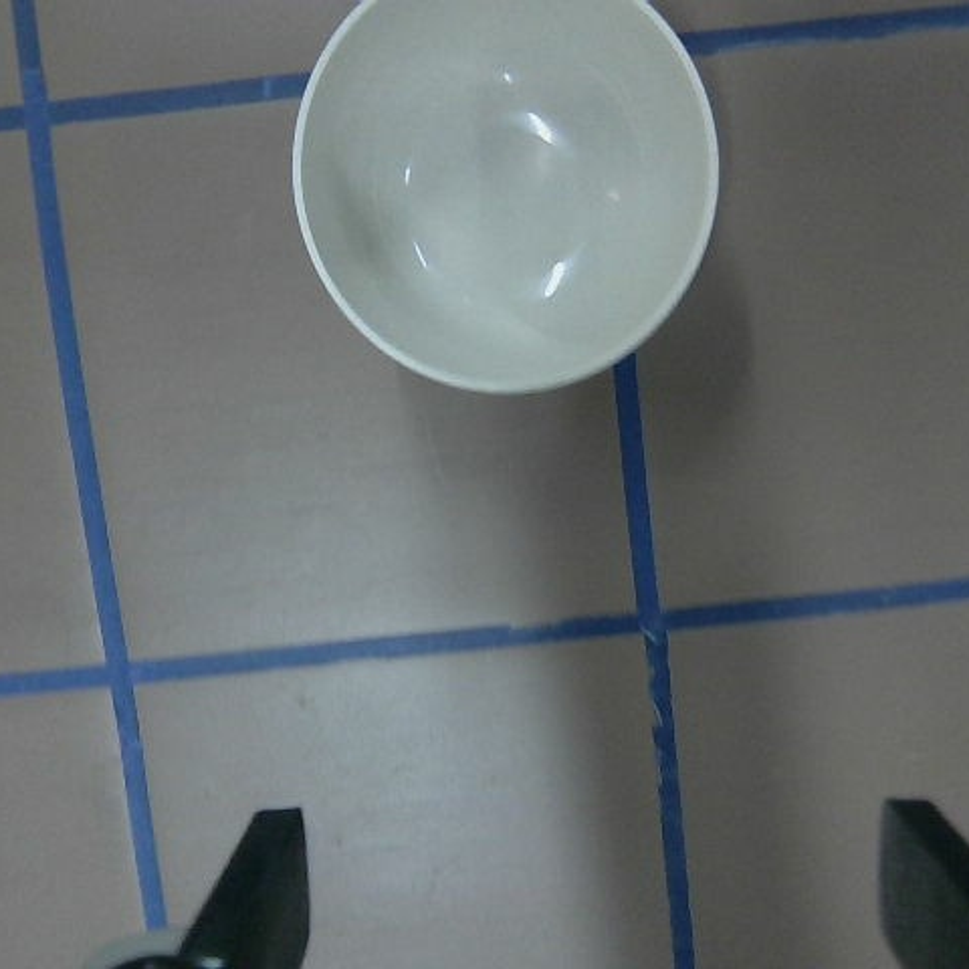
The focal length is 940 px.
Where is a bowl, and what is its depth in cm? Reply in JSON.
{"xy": [505, 160], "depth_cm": 39.6}
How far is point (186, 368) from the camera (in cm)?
40.7
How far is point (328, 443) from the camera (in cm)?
41.1
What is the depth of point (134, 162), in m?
0.397
